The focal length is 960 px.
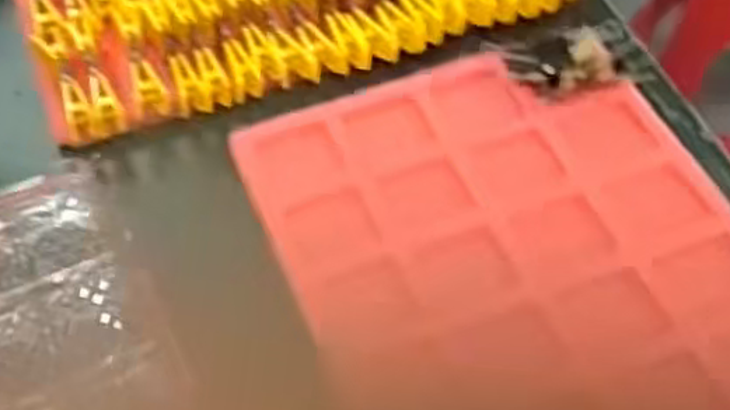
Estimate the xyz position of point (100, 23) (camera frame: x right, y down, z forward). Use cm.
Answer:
(-22.8, -15.8, 80.3)

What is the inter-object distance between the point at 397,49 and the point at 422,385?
281mm

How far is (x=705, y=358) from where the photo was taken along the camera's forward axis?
28.65 inches

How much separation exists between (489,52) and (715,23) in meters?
0.742

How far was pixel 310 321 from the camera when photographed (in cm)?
71.6

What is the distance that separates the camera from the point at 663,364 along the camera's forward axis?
2.400ft

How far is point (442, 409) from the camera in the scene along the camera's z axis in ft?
2.365

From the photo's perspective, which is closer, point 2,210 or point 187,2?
point 2,210

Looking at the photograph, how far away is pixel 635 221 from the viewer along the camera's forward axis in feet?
2.539

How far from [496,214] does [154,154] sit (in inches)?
11.52

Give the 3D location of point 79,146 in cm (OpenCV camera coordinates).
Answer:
(-23.7, -4.8, 77.5)

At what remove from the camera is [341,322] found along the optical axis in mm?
724

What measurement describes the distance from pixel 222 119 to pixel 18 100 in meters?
0.188

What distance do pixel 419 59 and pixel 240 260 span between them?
0.772ft

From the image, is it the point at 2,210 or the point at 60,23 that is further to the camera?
the point at 60,23

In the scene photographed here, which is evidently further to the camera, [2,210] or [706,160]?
[706,160]

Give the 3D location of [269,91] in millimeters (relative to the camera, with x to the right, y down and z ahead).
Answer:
(-82, -97, 819)

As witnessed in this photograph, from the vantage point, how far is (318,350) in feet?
2.336

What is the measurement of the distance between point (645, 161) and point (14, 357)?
0.502 metres

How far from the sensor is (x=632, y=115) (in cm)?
81.5

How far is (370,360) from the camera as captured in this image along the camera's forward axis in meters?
0.721
